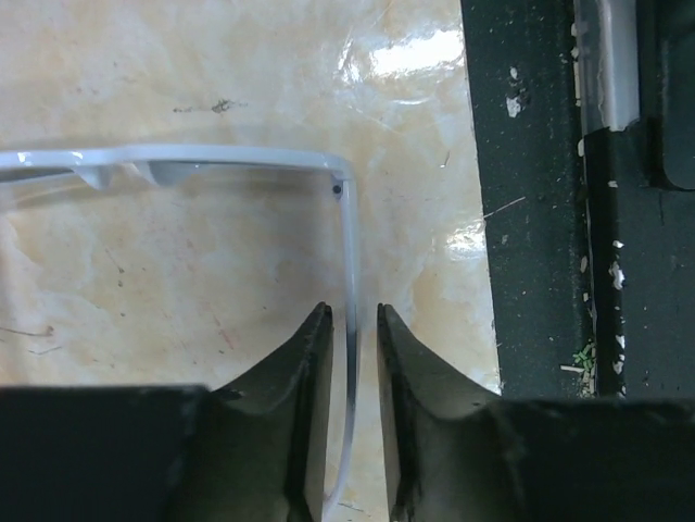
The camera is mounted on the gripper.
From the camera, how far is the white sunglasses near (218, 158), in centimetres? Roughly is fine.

The depth is 15 cm.

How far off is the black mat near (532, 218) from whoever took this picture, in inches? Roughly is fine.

Around 6 in.

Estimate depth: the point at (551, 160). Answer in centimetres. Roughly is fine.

Close to 16 cm.

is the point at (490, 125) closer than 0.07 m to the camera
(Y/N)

N

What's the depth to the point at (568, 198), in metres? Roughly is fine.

It's about 0.16 m away.

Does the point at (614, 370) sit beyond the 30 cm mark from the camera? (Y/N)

N

